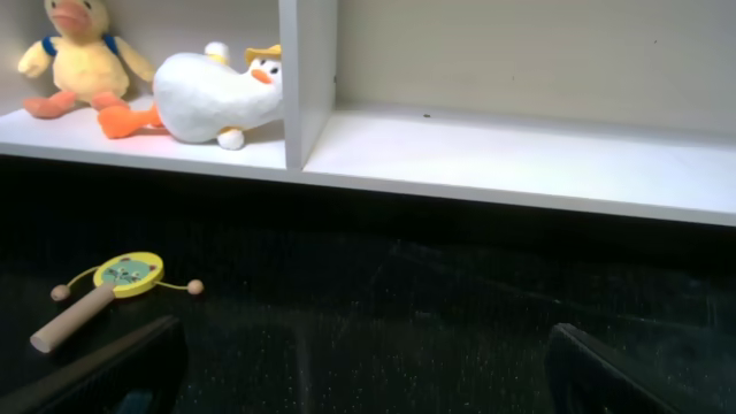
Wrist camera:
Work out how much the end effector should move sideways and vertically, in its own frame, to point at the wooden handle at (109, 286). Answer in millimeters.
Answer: left by 204 millimeters, then down by 118 millimeters
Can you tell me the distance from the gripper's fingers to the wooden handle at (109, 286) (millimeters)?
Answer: 281 millimeters
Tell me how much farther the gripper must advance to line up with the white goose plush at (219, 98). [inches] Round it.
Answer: 10 inches
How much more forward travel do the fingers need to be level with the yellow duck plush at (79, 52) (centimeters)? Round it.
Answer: 33 centimeters
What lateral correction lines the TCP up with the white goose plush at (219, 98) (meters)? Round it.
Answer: left by 0.13 meters
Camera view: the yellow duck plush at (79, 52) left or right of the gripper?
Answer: left
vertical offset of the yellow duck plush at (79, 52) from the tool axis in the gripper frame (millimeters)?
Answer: up by 36 millimeters
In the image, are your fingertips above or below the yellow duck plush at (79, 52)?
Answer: below
